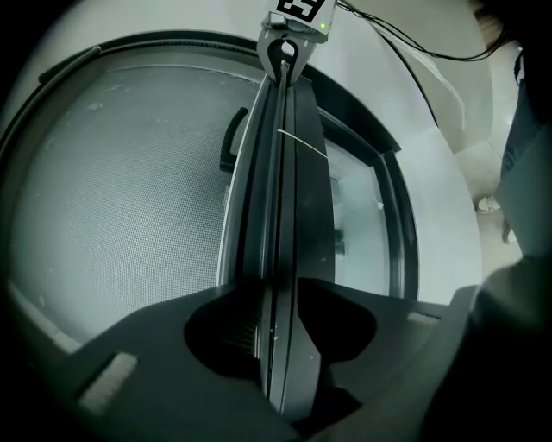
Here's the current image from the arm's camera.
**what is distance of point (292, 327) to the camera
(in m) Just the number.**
0.098

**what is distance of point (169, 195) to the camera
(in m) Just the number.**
0.163

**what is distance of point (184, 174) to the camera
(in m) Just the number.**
0.177

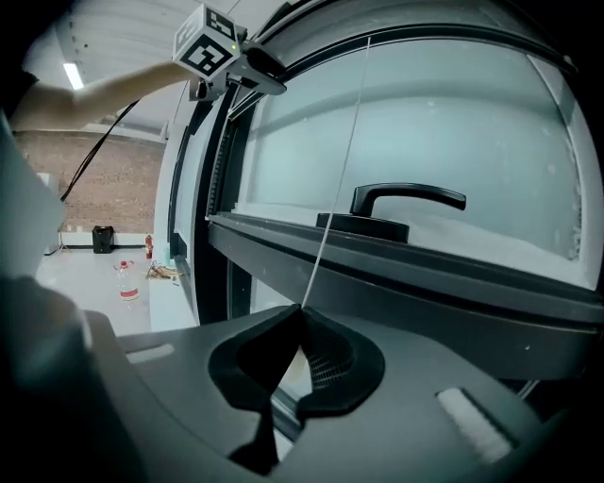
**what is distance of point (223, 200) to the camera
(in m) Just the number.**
0.509

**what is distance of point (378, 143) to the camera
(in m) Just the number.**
0.202

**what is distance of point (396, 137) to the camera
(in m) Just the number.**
0.182

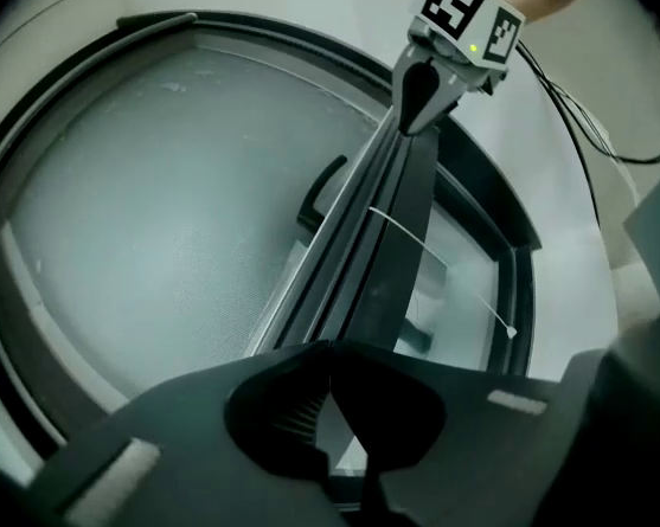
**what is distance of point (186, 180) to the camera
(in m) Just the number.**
0.229

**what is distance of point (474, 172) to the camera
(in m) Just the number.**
0.526

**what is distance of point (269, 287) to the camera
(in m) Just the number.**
0.242

